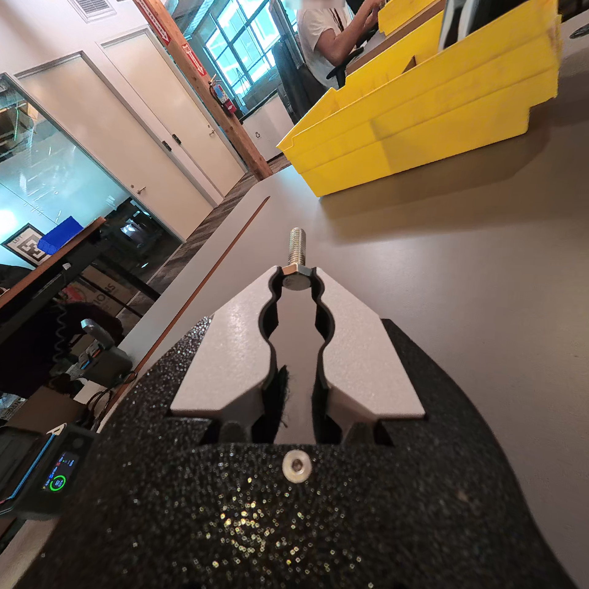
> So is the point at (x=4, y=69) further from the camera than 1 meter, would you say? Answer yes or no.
Yes.
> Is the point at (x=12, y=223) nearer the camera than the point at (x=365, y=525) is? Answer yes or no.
No.
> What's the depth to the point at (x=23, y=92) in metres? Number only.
2.66
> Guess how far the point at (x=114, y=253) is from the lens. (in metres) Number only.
3.40
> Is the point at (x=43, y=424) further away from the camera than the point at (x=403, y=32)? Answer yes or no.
No.
